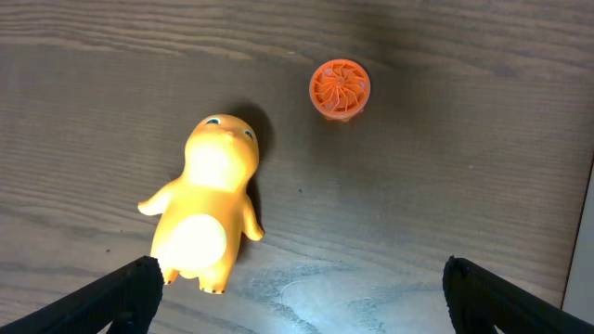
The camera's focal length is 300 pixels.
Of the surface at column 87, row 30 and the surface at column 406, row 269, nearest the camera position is the surface at column 406, row 269.
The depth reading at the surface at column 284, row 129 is 11.2 inches.
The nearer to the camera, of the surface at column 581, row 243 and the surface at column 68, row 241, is the surface at column 581, row 243.
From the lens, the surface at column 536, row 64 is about 10.1 inches away.
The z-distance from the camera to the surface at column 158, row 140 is 11.9 inches.
